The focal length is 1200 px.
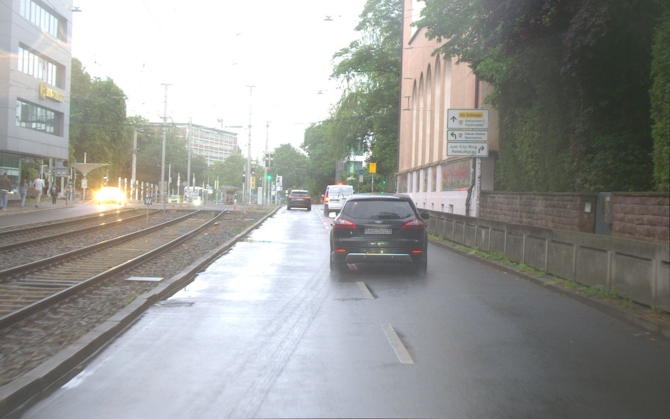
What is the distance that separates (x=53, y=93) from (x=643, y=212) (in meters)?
53.6

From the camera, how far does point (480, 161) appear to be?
44.9 meters

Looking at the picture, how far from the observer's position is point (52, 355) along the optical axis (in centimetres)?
1021

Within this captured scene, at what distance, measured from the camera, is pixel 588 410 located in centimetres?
850

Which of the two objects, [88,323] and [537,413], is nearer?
[537,413]

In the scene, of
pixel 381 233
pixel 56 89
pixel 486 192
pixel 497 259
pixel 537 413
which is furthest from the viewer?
pixel 56 89

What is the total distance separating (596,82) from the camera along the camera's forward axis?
2829 centimetres

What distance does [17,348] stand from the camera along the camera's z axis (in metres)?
10.9

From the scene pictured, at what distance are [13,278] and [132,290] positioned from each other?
8.38ft

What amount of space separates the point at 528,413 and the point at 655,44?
65.3 feet

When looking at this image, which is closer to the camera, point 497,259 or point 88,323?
point 88,323

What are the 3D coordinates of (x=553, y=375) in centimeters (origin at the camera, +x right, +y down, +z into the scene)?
(187, 143, 1010)

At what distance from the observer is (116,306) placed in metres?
14.2

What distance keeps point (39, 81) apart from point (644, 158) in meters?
46.8

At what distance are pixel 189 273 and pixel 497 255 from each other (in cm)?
878

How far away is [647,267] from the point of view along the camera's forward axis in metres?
14.8

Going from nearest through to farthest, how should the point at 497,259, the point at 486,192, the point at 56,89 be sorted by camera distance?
the point at 497,259, the point at 486,192, the point at 56,89

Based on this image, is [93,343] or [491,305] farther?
[491,305]

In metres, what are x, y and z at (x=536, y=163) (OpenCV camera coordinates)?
(6.01, -1.21, 35.23)

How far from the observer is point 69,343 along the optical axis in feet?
35.9

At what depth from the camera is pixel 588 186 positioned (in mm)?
29172

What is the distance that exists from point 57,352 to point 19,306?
15.5ft

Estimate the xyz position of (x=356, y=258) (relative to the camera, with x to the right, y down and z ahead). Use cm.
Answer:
(41, 93, 2113)
